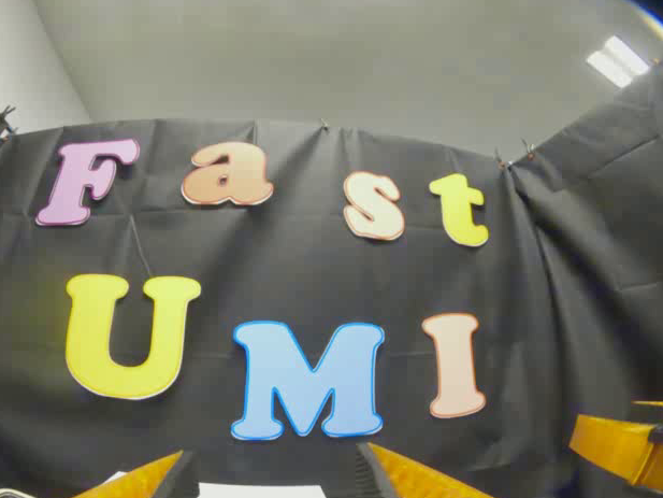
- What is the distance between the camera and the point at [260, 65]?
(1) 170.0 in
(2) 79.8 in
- 2
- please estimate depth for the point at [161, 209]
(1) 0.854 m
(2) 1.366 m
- 1
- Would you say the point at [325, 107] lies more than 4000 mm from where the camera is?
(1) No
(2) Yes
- 1
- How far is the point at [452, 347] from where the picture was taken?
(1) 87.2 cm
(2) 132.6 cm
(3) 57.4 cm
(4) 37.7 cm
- 1
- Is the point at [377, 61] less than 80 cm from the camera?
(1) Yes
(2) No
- 2
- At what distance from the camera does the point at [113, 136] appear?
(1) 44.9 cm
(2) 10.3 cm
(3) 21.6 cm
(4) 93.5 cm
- 4
